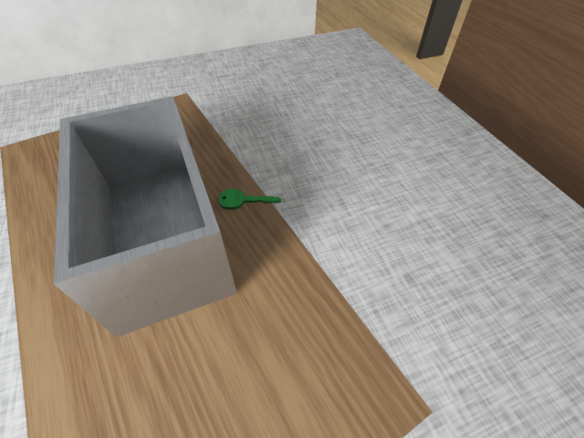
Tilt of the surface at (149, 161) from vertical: 0 degrees
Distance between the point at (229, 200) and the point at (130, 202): 8.6 cm
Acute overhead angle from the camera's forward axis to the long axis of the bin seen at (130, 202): 23 degrees
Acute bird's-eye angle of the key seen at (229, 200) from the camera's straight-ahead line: 89 degrees
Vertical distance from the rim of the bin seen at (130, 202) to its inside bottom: 6.9 cm
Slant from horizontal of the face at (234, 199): 0 degrees
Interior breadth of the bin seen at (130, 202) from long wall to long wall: 7.1 cm
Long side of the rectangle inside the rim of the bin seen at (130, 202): 13.7 cm
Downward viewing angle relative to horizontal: 51 degrees
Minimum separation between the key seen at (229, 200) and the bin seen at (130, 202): 1.1 cm
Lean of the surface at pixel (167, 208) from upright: 90 degrees
